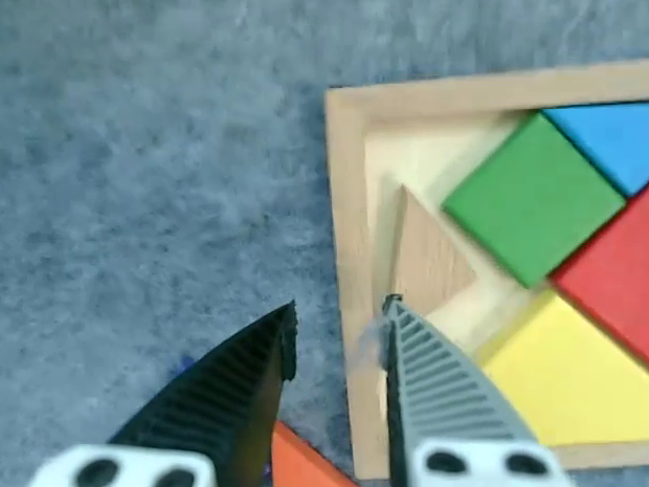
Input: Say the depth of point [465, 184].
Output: 133 mm
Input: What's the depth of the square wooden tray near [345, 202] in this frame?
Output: 136 mm
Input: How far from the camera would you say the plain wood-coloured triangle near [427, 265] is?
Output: 144 mm
